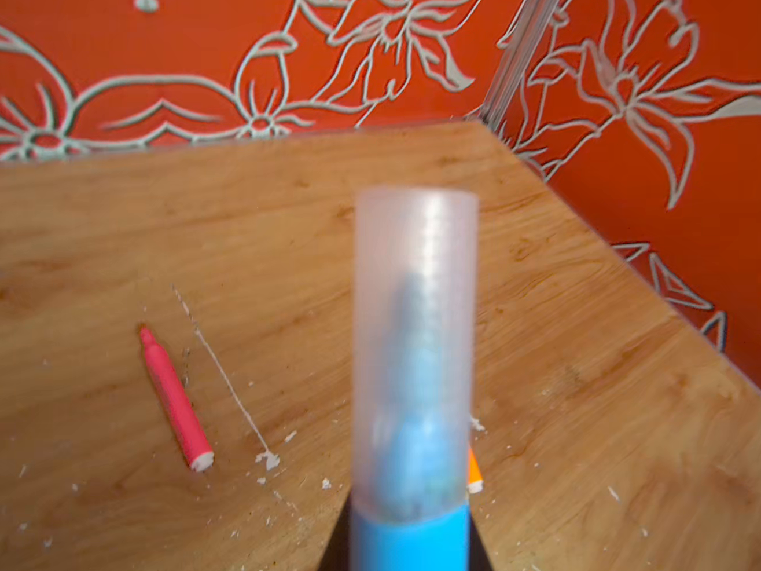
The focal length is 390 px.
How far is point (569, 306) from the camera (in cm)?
48.5
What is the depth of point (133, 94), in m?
0.434
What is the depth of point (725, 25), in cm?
48.9
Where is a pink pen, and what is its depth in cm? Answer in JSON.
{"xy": [172, 394], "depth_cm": 28.9}
